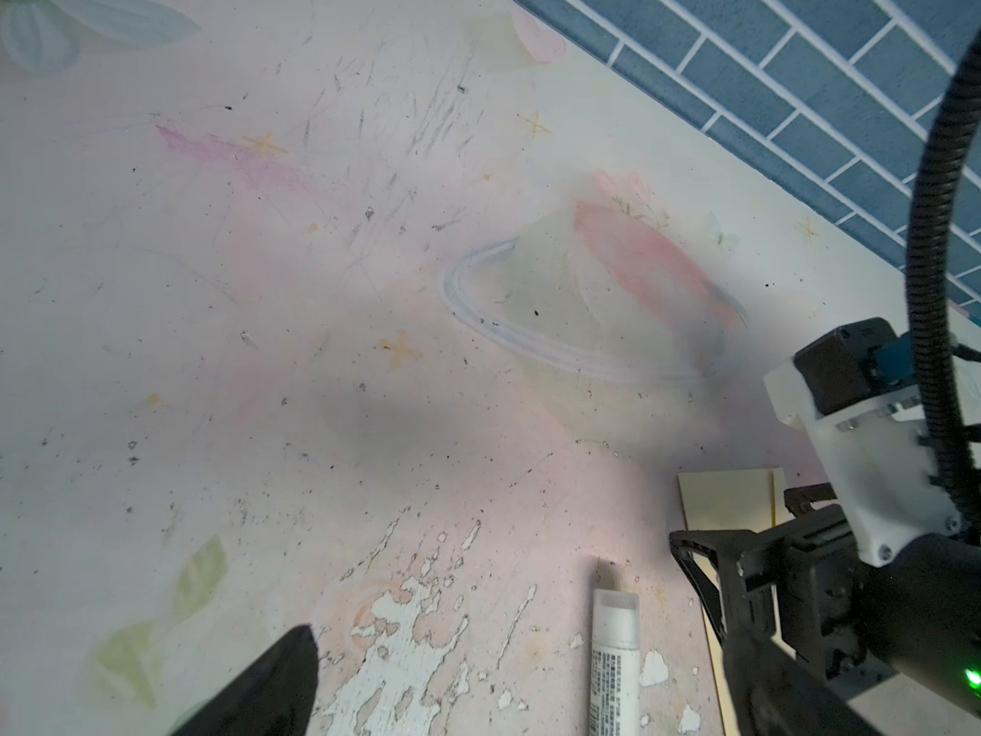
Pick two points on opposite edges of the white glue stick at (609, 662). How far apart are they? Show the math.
Physical size ≈ 2.5 cm
Opposite edges: (591, 662), (639, 663)
Size in the image = √((639 − 591)² + (663 − 662)²) = 48 px
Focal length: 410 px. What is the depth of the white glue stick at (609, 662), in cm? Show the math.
Depth = focal length × physical size / size in the image = 410 × 2.5 / 48 = 21.4 cm
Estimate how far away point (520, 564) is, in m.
0.23
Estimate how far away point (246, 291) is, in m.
0.22
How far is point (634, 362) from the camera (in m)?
0.31
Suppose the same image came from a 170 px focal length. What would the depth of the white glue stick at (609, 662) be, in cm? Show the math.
Depth = focal length × physical size / size in the image = 170 × 2.5 / 48 = 8.9 cm
